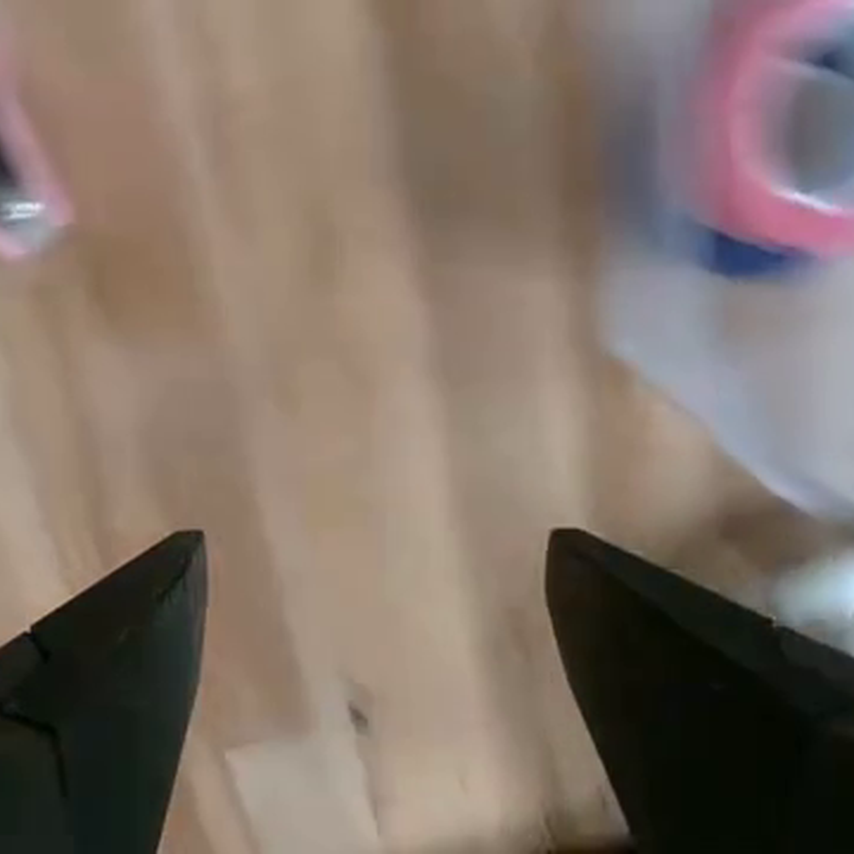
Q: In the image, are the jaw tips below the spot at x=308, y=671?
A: No.
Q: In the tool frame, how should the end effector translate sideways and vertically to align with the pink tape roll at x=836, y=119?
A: Shift 100 mm right and 61 mm up.
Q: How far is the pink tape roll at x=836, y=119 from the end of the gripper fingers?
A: I estimate 142 mm.
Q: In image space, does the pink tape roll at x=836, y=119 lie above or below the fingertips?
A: In the image, the pink tape roll at x=836, y=119 is above the fingertips.
